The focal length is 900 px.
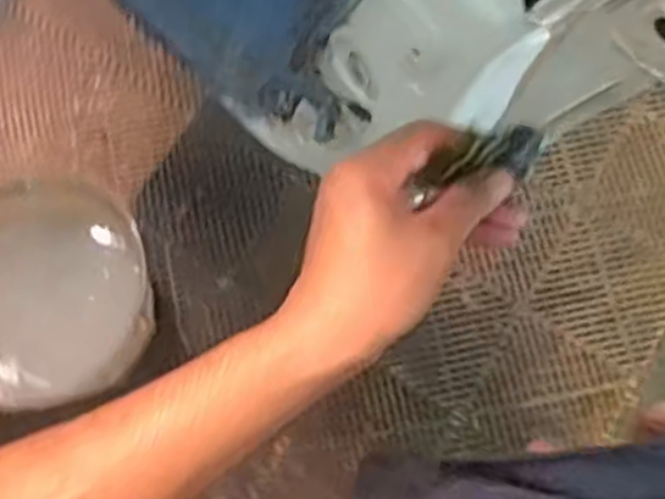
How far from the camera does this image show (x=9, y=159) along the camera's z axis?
142.3 cm

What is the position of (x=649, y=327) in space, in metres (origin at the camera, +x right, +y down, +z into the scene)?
(0.473, 0.113, 1.431)

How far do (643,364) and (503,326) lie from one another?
0.210m

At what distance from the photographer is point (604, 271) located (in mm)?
1447

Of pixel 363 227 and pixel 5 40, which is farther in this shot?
pixel 5 40

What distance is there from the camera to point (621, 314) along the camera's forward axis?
1433mm

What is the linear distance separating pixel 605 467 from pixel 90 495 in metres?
0.256

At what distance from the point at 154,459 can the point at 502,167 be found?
21.7cm

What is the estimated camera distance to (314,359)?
16.18 inches

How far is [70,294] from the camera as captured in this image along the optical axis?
4.070 ft

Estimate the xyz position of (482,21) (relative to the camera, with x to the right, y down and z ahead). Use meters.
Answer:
(0.088, -0.137, 0.539)

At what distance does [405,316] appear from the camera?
0.420 metres

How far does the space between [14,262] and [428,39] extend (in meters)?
0.807

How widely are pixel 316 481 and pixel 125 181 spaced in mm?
551

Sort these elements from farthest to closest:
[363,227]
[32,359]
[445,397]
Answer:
[445,397] > [32,359] > [363,227]

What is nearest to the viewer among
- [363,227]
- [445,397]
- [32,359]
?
[363,227]

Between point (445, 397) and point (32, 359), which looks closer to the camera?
point (32, 359)

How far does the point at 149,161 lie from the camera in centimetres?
144.7

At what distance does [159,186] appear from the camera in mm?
1426

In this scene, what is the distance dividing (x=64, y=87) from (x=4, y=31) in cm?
14.7

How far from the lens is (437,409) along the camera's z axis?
54.07 inches

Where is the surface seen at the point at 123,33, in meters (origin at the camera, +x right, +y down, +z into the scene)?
(-0.344, -0.355, 1.437)
